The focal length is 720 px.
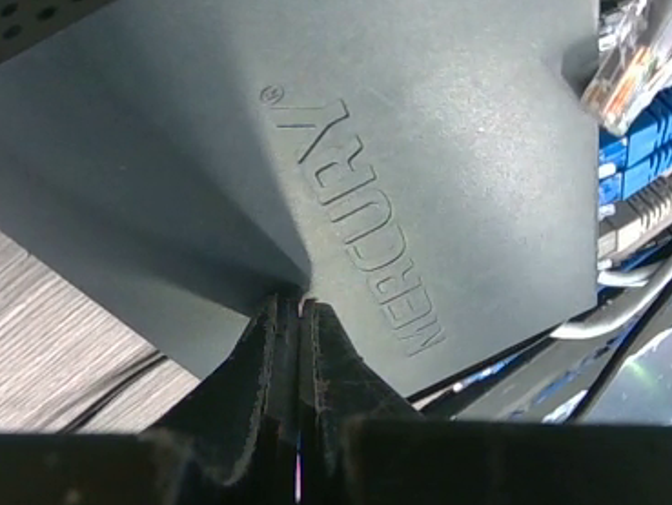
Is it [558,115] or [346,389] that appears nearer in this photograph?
[346,389]

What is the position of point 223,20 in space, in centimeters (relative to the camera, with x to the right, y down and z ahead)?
(-1.5, -3.0, 9.1)

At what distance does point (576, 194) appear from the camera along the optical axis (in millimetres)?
150

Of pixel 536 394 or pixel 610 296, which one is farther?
pixel 536 394

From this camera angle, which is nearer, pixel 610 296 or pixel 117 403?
pixel 117 403

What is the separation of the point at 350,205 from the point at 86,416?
0.375ft

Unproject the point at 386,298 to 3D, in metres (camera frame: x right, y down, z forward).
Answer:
(0.011, 0.010, 0.159)

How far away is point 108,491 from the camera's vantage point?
0.032 metres

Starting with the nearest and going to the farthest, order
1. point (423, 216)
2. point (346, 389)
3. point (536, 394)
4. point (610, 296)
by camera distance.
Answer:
point (346, 389) → point (423, 216) → point (610, 296) → point (536, 394)

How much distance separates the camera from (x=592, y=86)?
0.124 metres

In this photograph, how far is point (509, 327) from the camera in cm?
19.1

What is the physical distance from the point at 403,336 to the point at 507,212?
0.044 meters

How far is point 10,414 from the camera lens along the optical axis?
0.596 feet

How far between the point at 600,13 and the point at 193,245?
7.7 cm

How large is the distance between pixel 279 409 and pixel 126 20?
51 mm

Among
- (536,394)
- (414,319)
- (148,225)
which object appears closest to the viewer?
(148,225)

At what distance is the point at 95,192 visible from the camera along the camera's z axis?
10.6 cm

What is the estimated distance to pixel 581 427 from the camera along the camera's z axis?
3.6 centimetres

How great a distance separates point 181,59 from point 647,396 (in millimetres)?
585

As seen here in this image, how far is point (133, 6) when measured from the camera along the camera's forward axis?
3.35 inches

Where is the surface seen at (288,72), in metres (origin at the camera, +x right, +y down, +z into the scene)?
(-0.007, -0.026, 0.101)

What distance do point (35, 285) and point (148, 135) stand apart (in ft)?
0.223

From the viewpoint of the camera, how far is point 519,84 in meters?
0.119
